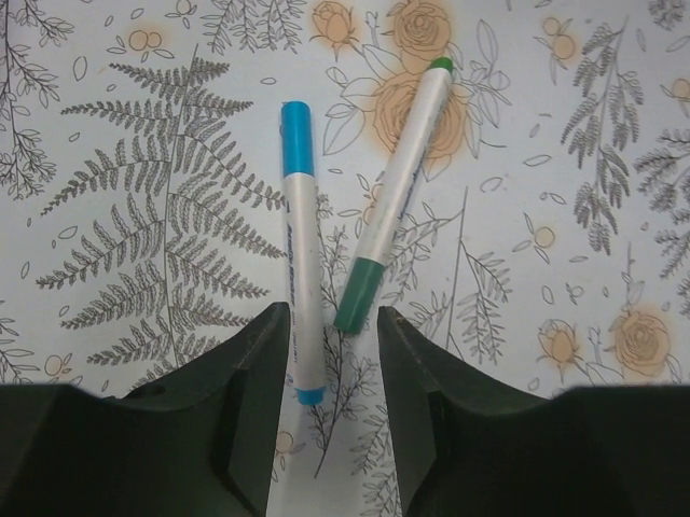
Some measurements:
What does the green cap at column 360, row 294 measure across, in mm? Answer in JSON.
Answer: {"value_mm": 12}
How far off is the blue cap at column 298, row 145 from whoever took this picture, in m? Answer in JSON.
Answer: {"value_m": 0.17}
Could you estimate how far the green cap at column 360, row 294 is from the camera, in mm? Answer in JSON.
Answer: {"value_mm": 171}
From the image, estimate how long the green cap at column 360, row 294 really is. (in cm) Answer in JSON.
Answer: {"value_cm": 3}
